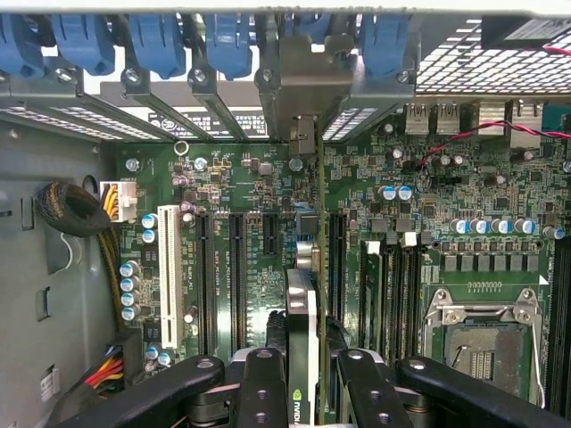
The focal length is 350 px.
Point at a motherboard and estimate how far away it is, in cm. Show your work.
Location: (439, 250)
Endpoints: (121, 231), (554, 268)
Size in pixels = sqrt((554 - 121)**2 + (268 - 231)**2) = 435 px
Real size ~ 27.5 cm
Distance from the camera = focal length * real size / size in pixels = 350 * 27.5 / 435 = 22.1 cm
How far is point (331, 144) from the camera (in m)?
0.21
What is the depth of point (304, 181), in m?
0.22
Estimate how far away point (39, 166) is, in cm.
15.8
